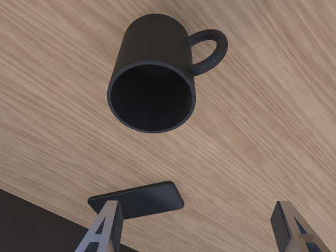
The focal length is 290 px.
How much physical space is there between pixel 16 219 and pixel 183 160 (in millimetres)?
400

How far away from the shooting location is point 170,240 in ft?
1.95

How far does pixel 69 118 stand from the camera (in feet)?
1.26

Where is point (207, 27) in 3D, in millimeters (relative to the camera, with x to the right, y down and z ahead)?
(41, -103, 300)

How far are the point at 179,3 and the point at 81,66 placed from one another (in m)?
0.13

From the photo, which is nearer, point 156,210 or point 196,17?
point 196,17

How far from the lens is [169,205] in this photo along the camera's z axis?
0.50m

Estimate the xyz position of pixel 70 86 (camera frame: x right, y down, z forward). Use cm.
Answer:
(-11.7, -4.8, 35.2)

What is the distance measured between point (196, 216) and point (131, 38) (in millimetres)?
378

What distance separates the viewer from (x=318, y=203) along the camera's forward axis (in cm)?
50.4

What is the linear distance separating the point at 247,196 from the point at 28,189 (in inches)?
14.47

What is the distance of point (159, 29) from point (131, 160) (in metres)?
0.23

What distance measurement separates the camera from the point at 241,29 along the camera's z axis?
30.2 cm

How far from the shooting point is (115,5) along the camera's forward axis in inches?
11.36

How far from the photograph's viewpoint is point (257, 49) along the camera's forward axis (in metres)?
0.32

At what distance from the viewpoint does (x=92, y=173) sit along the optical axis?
45.7cm

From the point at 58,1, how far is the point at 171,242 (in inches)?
19.28

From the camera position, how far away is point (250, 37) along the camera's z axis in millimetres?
307

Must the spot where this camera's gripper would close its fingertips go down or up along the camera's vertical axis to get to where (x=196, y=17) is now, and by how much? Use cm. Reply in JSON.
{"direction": "up", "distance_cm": 14.8}

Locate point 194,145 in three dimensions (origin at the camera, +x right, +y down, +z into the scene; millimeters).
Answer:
(38, 28, 414)

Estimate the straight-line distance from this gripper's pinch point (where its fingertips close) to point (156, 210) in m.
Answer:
0.40
